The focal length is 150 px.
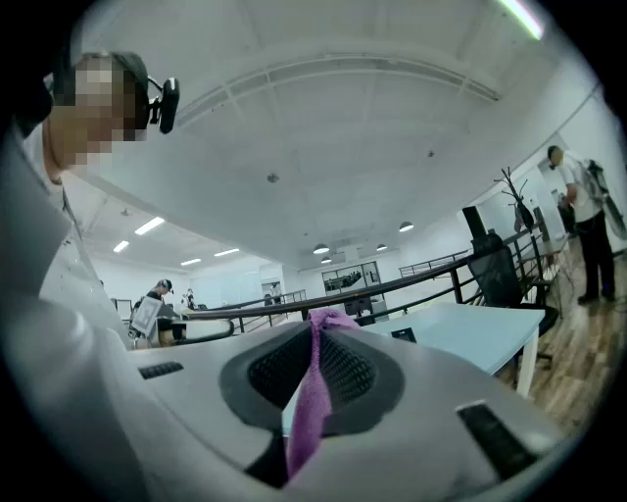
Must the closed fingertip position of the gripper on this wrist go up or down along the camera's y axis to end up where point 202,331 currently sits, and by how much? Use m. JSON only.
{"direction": "down", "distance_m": 0.075}

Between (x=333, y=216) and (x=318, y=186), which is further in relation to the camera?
(x=333, y=216)

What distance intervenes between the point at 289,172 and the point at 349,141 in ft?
4.629

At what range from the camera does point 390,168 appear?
329.6 cm

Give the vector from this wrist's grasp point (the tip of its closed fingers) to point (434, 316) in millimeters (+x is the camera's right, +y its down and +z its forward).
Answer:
(783, 388, 648)

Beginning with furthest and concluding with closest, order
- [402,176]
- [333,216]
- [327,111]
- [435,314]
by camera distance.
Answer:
1. [333,216]
2. [402,176]
3. [327,111]
4. [435,314]

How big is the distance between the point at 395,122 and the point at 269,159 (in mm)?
2558

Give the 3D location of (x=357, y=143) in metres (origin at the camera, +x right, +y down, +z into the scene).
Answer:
(0.861, -2.132, 2.589)

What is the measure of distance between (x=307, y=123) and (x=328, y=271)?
6.045 metres

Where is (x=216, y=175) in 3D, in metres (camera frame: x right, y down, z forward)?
(-1.783, -1.323, 2.222)

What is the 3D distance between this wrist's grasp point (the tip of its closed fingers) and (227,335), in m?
0.186

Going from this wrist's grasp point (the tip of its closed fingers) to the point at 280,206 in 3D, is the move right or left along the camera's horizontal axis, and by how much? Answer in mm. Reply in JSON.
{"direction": "left", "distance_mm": 955}

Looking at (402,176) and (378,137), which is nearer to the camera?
(378,137)

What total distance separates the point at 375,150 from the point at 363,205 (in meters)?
2.067

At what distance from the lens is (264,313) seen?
120.7cm

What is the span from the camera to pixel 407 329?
520 mm

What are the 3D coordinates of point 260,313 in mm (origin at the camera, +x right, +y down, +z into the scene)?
(-486, 578, 1210)

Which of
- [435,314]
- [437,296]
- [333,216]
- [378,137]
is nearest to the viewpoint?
[435,314]

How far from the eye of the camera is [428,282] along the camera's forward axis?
5051 millimetres

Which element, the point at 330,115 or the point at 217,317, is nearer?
the point at 217,317

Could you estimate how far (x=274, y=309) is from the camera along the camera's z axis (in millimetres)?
1191

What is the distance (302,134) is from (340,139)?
2.484 ft

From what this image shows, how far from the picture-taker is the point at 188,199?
1826 mm

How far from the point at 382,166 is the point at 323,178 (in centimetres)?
151.6

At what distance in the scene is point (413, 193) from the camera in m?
4.281

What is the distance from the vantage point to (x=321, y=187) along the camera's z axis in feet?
12.192

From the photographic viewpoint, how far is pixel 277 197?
145.22 inches
